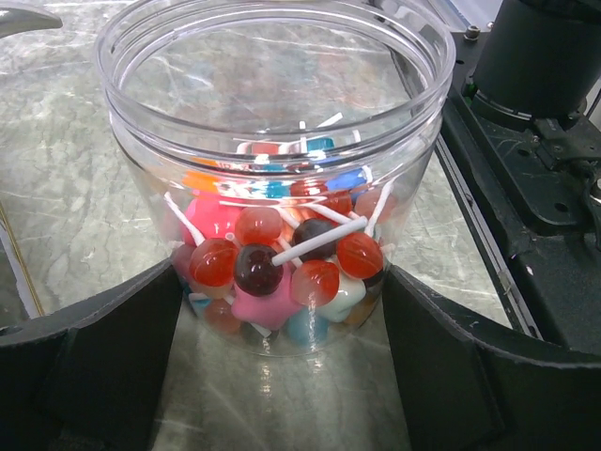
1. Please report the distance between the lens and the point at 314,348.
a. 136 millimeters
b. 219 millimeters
a
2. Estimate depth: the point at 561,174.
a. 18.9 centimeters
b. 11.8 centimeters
a
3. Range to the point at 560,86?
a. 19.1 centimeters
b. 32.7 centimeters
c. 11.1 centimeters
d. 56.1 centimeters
a
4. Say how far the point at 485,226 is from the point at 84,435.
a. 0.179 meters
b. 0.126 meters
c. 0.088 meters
a
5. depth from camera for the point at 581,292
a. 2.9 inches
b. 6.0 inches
b
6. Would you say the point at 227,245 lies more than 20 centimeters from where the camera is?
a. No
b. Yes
a
